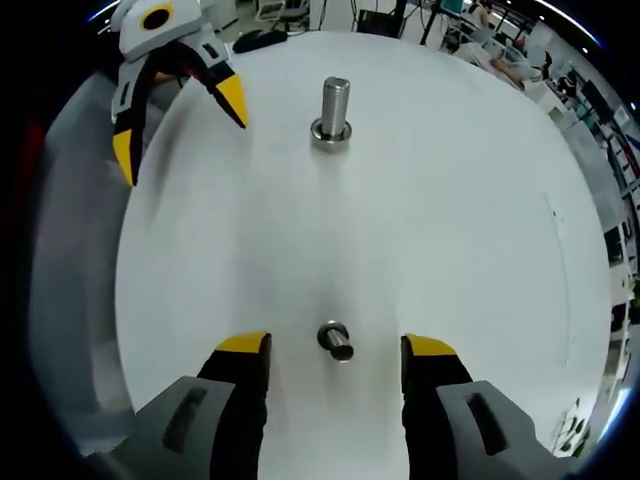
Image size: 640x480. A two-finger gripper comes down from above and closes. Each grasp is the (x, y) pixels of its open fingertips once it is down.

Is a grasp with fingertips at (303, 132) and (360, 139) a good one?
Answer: No

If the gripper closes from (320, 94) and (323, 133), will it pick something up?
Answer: Yes

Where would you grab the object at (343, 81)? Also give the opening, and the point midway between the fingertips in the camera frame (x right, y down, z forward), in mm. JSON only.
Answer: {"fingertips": [[308, 112], [359, 116]], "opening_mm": 41, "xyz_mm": [5, -103, 145]}

